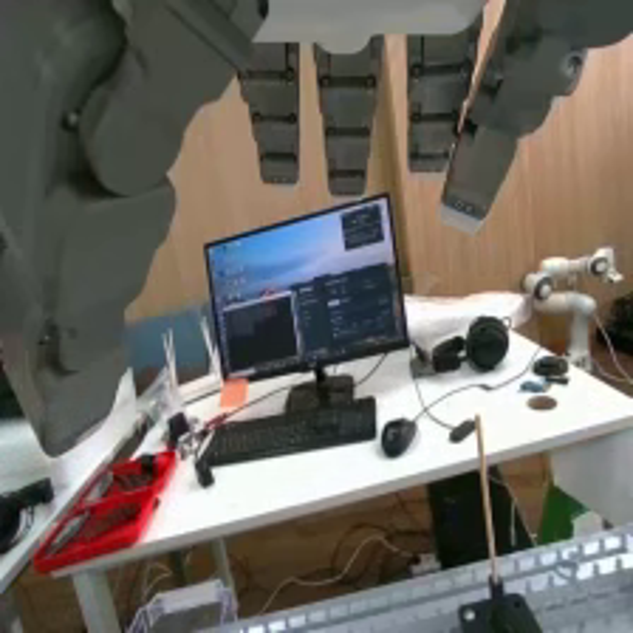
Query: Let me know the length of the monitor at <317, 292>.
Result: Roughly 20.9 in.
